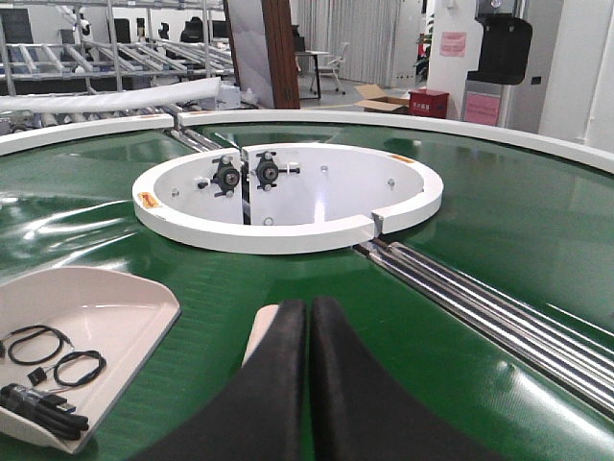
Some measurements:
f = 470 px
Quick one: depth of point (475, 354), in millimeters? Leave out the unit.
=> 517
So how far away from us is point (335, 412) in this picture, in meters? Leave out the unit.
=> 0.074
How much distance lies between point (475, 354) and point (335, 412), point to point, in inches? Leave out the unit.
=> 19.4
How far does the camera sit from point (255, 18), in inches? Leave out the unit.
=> 82.9
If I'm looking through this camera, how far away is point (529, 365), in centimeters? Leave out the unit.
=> 49.9
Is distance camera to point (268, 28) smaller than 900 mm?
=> no
